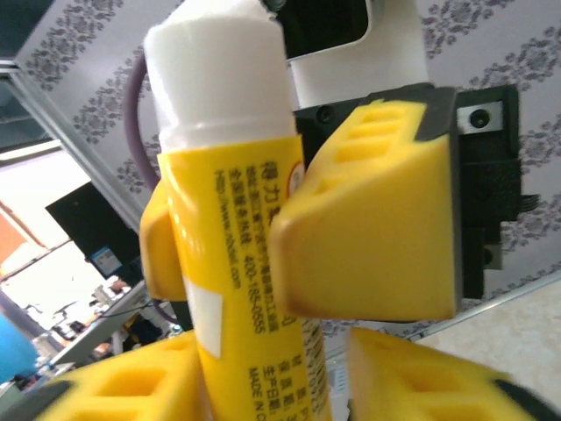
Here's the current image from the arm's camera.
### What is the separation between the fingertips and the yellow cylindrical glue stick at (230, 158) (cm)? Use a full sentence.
The separation between the fingertips and the yellow cylindrical glue stick at (230, 158) measures 6.1 cm.

